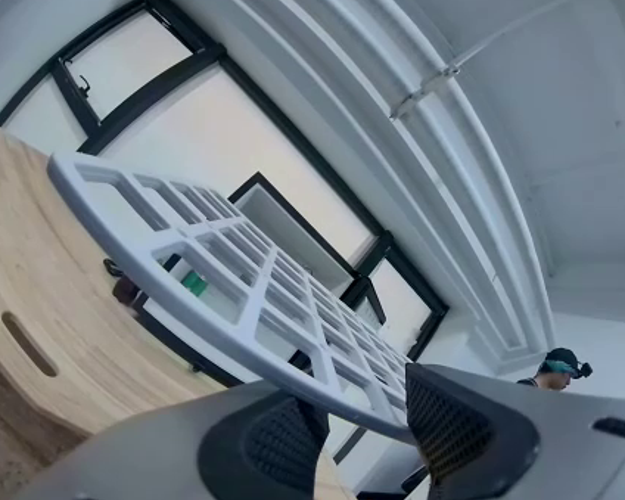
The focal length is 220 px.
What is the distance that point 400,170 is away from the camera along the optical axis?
118.5 cm

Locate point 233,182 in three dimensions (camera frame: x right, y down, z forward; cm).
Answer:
(-44.3, -37.0, 120.6)

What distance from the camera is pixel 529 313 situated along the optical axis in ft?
3.887

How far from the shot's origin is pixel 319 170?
1354mm

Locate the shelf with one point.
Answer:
(224,263)

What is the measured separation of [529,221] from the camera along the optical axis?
153.4 centimetres

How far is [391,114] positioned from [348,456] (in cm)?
233.8

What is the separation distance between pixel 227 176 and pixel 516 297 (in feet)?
6.809

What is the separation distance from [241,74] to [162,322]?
1402 millimetres

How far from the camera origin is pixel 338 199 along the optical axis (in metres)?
1.407

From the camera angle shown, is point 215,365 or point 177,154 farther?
point 177,154

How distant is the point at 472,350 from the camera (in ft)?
4.777

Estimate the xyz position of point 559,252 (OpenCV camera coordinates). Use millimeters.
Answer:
(2846, 33, 1601)

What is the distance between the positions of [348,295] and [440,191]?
94.4cm

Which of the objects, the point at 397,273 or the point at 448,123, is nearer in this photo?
the point at 448,123

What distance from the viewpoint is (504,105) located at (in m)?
1.203

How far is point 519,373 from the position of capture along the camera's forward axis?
1.397 meters

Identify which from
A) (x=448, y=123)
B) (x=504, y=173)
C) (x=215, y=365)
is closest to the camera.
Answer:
(x=215, y=365)
